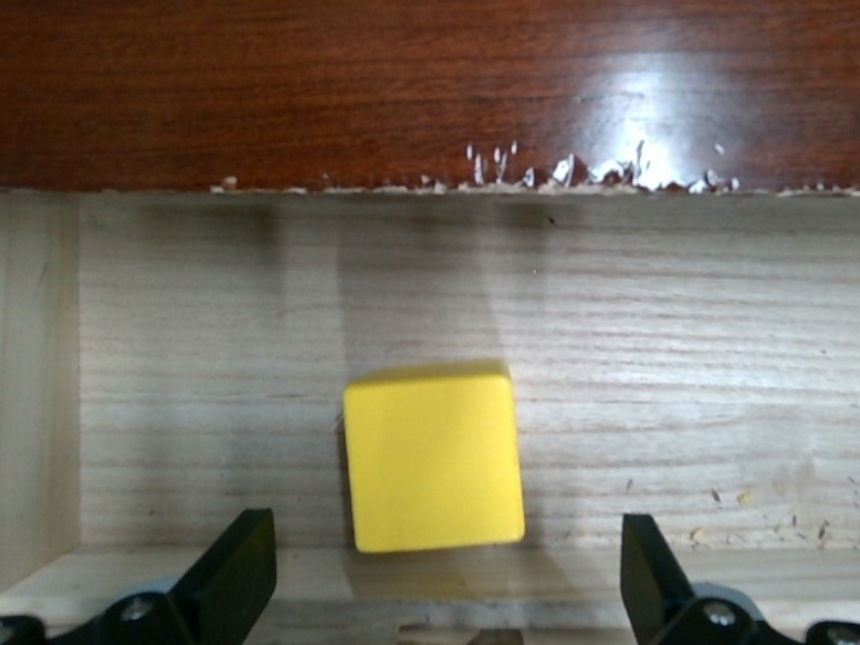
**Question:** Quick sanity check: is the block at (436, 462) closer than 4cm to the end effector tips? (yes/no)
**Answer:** yes

